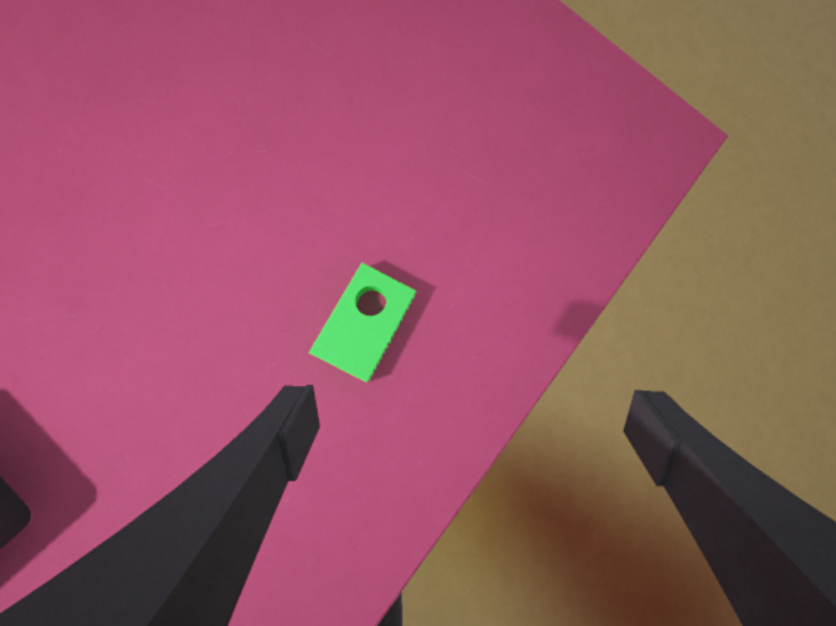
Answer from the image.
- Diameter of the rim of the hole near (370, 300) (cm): 2
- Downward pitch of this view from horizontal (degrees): 80
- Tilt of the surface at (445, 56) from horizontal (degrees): 0
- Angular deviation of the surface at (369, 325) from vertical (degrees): 90
